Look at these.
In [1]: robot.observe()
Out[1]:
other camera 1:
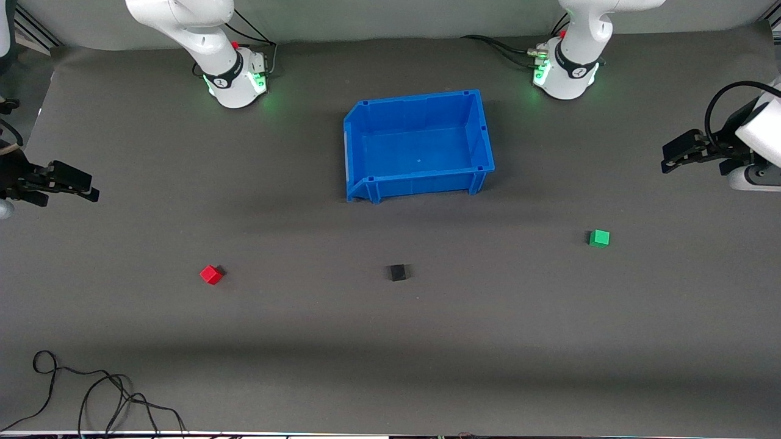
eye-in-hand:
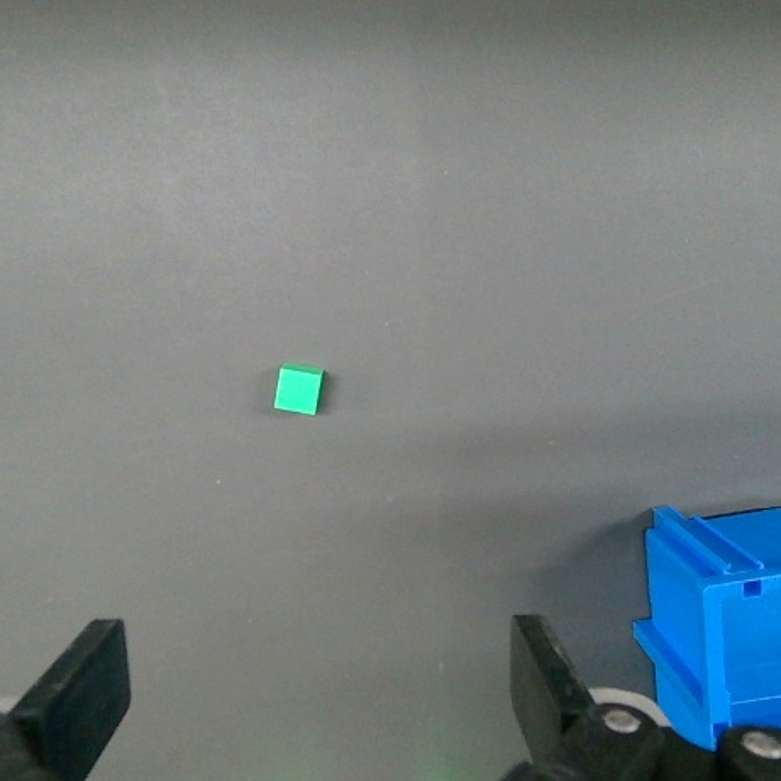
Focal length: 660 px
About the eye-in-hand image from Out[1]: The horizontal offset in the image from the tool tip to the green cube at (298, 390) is 1.7 inches to the left.
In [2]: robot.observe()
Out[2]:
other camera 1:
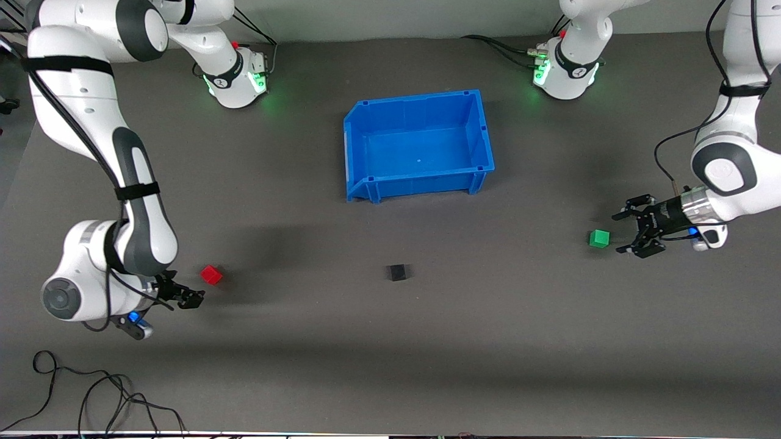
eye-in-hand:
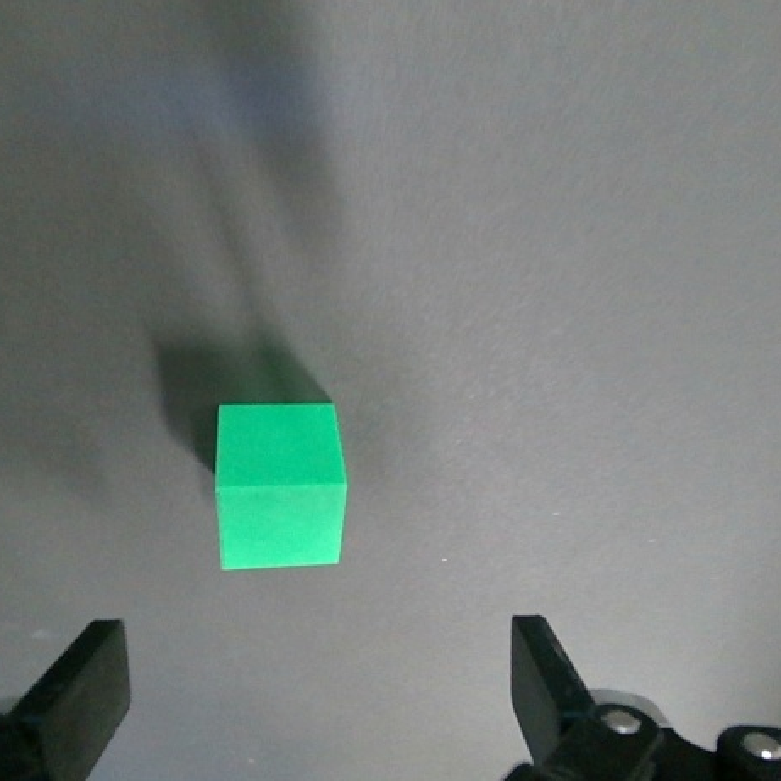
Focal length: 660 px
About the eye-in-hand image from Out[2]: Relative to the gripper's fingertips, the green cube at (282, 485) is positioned 0.4 inches to the left, 1.6 inches up and 0.5 inches forward.
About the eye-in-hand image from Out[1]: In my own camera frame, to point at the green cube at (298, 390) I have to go up.
